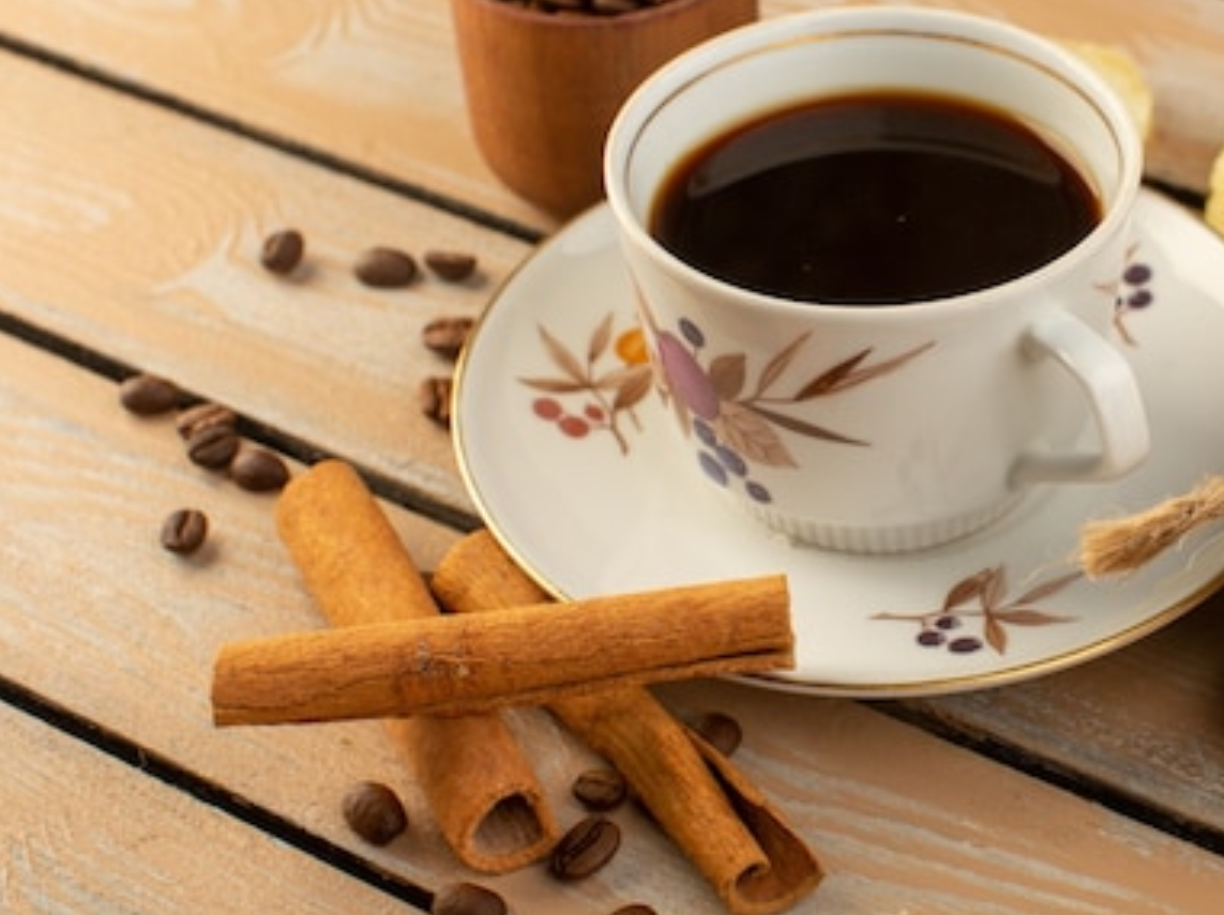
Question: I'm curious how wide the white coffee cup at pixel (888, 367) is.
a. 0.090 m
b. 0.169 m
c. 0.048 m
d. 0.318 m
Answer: a

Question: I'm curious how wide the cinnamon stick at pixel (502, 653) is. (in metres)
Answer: 0.014 m

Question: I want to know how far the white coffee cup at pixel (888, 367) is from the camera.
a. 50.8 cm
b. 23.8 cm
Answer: a

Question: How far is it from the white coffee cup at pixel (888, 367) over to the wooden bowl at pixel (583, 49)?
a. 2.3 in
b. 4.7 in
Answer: b

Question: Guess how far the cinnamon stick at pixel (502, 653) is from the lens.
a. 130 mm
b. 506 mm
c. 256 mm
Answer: b

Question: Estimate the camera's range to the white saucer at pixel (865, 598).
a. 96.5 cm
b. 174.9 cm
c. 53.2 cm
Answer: c

